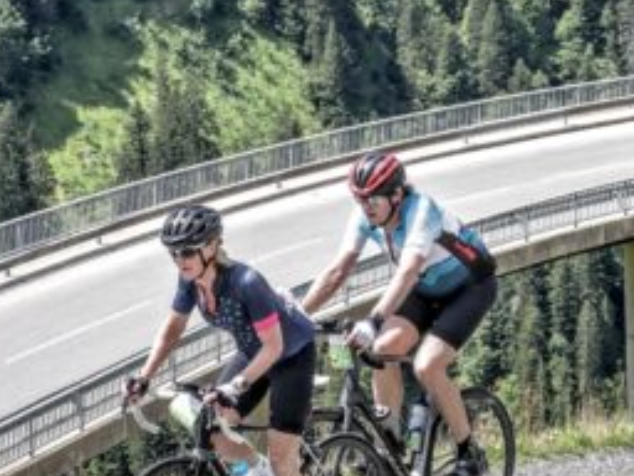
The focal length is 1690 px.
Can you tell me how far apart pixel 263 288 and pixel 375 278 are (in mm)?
22873

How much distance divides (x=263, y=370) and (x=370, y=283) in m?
22.5

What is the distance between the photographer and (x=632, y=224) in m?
35.7

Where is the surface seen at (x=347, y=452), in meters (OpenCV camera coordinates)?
(0.17, 1.16, 9.16)

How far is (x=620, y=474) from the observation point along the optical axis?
11.0m

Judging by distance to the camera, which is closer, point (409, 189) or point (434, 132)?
point (409, 189)

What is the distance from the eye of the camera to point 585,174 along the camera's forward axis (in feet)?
152

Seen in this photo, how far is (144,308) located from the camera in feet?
123

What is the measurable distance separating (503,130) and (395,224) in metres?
43.9

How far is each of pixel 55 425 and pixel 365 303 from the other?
23.4 ft

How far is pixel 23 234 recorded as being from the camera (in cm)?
4341

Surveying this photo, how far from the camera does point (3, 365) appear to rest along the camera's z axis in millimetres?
34650

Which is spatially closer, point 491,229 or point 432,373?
point 432,373

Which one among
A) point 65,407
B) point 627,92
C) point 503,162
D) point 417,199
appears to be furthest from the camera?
point 627,92

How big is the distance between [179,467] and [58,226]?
3707 centimetres

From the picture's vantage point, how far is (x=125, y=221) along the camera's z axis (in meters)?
44.7

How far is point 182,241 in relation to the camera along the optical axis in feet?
26.6

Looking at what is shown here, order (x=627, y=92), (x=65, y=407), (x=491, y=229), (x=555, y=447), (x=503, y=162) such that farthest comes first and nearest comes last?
1. (x=627, y=92)
2. (x=503, y=162)
3. (x=491, y=229)
4. (x=65, y=407)
5. (x=555, y=447)

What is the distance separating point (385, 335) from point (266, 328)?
1122 millimetres

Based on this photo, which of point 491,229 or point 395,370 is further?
point 491,229

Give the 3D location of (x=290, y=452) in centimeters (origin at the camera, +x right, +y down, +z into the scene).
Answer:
(-13, 107, 847)

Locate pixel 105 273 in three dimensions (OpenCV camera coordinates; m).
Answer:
(-5.06, 0.86, 40.96)

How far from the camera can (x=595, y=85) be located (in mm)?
55049
